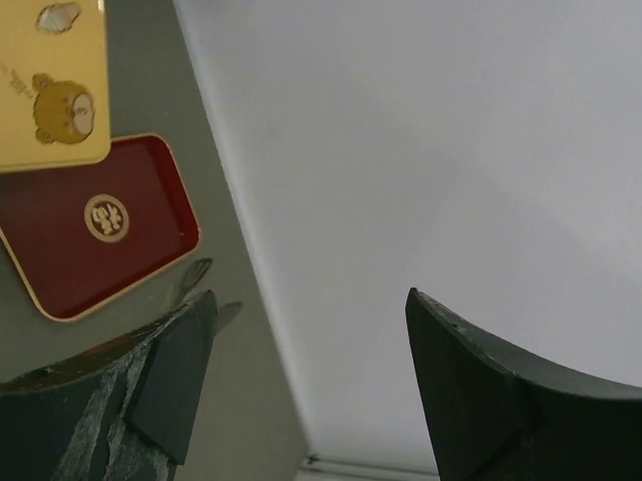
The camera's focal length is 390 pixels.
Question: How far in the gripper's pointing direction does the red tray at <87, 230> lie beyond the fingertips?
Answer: 21.2 centimeters

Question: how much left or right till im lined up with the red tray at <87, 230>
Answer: left: 25.7 centimeters

